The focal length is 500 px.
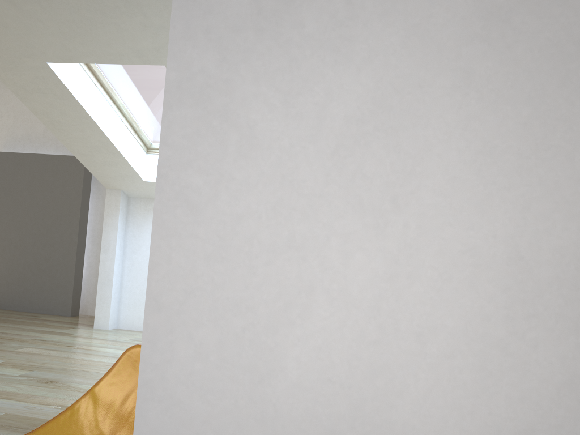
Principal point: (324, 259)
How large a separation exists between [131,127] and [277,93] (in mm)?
5766

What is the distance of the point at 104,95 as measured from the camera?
4.96 meters

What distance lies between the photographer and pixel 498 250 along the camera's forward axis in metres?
0.25

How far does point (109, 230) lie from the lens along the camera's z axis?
6155mm

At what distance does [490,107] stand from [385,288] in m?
0.11

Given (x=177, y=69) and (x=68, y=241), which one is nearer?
(x=177, y=69)

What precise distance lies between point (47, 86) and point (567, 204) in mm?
5172

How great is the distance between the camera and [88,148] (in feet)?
17.5

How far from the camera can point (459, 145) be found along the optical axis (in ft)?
0.85

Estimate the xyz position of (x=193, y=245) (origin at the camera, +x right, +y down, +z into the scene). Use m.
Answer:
(-0.07, -0.01, 0.28)

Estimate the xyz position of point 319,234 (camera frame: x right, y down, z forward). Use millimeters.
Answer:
(-3, -13, 268)

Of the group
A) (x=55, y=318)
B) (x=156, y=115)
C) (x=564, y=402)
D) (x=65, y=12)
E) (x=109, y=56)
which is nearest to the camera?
(x=564, y=402)

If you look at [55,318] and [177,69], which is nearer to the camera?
[177,69]

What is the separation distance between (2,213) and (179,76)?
825cm

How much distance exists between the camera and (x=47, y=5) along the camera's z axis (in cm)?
360

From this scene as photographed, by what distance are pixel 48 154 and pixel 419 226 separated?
8017 mm

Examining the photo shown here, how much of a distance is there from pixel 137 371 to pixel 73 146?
4700mm

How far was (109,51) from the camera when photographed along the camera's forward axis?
3.95m

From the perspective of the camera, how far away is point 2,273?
714 centimetres

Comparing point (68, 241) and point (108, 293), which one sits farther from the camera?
point (68, 241)

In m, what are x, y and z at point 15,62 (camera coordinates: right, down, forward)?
(-2.59, -1.65, 4.22)

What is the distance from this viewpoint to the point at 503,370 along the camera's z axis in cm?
25

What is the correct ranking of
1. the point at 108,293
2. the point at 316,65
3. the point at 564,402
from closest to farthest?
the point at 564,402 < the point at 316,65 < the point at 108,293
